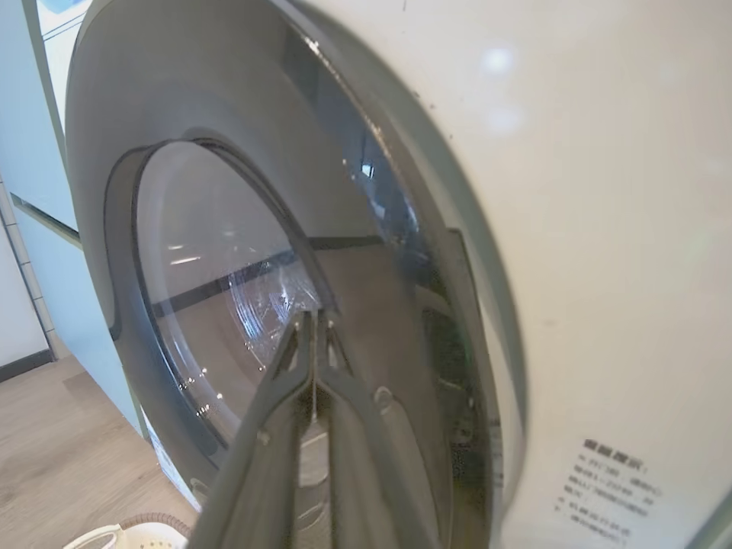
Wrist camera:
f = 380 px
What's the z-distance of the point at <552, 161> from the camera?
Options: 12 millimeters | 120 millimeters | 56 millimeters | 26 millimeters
120 millimeters
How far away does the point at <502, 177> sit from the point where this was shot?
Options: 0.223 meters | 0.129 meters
0.129 meters
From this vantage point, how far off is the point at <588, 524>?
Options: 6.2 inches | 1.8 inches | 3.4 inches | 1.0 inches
6.2 inches
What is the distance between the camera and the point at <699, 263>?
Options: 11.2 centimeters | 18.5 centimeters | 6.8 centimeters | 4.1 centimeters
11.2 centimeters
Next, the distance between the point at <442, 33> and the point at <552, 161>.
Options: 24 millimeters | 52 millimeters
52 millimeters
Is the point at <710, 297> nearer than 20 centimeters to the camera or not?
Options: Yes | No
Yes
